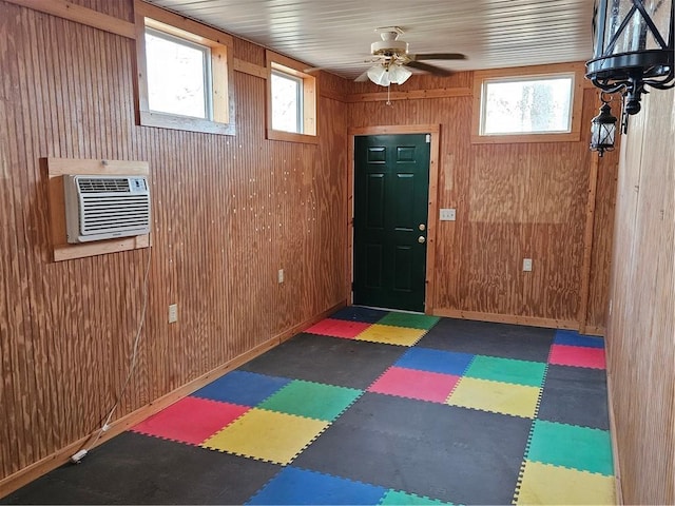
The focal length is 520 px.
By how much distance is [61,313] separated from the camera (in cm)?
287

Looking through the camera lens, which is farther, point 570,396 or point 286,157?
point 286,157

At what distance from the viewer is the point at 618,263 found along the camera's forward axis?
3904 mm

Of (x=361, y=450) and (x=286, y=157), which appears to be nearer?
(x=361, y=450)

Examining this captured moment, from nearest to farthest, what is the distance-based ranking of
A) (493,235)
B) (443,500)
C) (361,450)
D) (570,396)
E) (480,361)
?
(443,500) < (361,450) < (570,396) < (480,361) < (493,235)

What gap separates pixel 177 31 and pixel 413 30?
172 cm

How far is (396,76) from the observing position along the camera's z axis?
3.90m

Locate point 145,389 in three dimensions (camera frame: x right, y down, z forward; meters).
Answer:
(-1.29, 0.91, 3.48)

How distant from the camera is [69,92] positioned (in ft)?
9.30

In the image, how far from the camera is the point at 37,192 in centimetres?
270

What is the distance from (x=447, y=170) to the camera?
19.0ft

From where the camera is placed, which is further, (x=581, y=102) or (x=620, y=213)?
(x=581, y=102)

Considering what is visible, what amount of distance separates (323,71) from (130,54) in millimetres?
2676

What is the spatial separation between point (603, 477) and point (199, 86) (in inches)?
145

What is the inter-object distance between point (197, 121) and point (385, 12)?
152 cm

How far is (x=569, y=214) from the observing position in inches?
210

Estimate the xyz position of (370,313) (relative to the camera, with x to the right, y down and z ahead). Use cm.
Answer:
(39, 72, 617)

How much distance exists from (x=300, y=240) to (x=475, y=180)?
2033 mm

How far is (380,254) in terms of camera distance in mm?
6285

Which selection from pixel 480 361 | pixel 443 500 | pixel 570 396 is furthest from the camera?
pixel 480 361

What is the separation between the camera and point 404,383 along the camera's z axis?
407 cm

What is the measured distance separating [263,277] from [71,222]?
211cm

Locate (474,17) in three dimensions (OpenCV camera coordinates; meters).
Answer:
(0.94, -1.63, 3.59)
